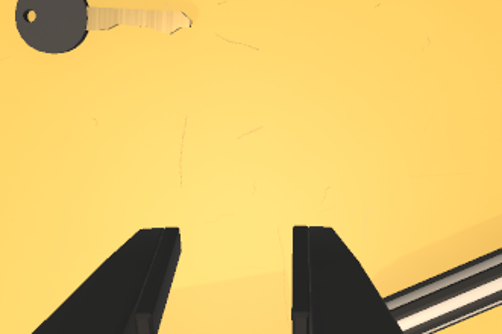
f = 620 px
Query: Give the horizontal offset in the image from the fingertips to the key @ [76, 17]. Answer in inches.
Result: 2.3 inches to the left
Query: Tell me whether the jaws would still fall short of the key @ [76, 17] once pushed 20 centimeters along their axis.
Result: no
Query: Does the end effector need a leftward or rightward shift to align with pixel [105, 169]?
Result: left
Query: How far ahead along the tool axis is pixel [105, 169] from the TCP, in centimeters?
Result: about 9.6 centimeters
